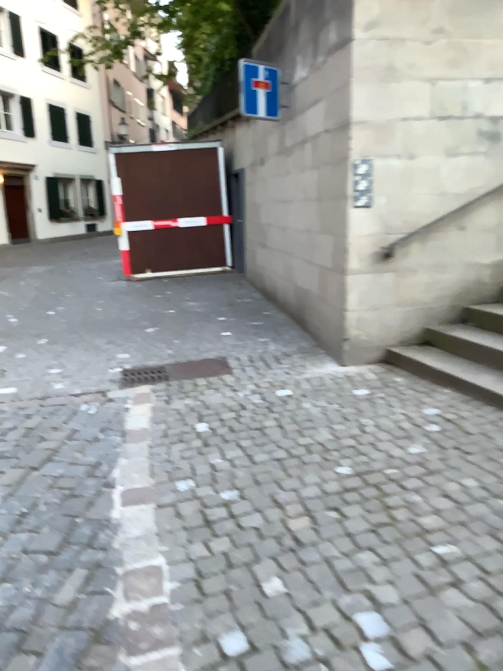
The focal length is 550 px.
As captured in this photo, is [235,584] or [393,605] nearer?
[393,605]

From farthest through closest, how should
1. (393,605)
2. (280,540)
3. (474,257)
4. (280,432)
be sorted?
(474,257)
(280,432)
(280,540)
(393,605)

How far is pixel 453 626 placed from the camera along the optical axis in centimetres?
172

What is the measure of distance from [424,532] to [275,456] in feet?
3.25

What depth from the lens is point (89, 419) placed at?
149 inches

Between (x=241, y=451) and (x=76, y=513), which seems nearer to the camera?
(x=76, y=513)

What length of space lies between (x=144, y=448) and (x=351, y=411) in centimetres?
133

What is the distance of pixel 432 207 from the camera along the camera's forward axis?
4379mm

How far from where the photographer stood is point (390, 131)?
13.9ft

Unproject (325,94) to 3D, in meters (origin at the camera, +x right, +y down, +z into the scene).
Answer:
(0.63, -1.97, 4.66)

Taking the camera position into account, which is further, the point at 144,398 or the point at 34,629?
the point at 144,398

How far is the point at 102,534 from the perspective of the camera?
7.92 ft

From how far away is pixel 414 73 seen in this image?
4184mm

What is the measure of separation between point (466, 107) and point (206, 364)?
2968 millimetres

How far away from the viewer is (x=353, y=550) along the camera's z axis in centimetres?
214

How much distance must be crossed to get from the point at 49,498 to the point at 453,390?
8.69 ft

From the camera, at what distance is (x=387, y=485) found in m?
2.62

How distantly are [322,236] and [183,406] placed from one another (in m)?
1.94

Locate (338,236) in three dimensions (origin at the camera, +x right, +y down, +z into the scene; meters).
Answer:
(0.70, -0.74, 4.42)

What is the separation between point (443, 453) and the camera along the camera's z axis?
114 inches

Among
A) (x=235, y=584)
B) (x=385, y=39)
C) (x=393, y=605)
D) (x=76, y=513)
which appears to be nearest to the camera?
(x=393, y=605)

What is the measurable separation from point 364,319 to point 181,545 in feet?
8.86

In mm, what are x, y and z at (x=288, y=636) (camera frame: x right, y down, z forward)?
(120, 977, 1750)
